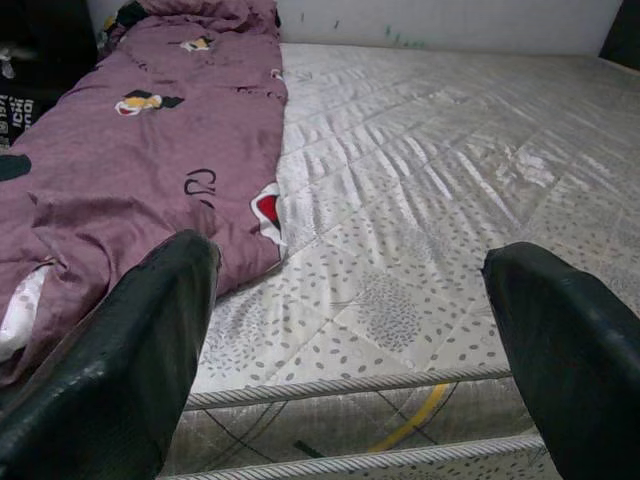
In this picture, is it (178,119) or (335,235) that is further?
(178,119)

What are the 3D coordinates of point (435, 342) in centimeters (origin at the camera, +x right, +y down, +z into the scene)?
(11.4, 10.4, 40.0)

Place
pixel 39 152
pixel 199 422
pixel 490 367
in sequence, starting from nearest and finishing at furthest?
pixel 199 422 < pixel 490 367 < pixel 39 152

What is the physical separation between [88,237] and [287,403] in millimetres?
228

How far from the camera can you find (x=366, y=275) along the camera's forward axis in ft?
1.550

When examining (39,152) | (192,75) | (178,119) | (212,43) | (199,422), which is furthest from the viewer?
(212,43)

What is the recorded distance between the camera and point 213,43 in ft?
3.933

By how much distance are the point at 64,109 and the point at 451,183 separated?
71.8 cm

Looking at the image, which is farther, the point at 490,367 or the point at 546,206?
the point at 546,206

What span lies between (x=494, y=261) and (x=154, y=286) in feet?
0.254

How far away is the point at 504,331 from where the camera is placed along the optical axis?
0.312 ft

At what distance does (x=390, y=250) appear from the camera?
20.30 inches

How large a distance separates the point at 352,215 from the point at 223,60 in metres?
0.726

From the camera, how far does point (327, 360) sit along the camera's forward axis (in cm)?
37.5

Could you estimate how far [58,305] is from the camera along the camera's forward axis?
1.033 feet

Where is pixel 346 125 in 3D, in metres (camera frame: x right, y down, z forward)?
(0.056, -0.227, 0.844)

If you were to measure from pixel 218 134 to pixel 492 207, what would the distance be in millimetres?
455

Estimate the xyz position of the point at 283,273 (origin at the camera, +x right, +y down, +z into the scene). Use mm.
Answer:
(-41, 43, 467)

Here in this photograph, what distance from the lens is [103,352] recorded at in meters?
0.057

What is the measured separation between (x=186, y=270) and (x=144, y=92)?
0.895 metres

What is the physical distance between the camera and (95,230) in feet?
1.219

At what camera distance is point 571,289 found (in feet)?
0.237
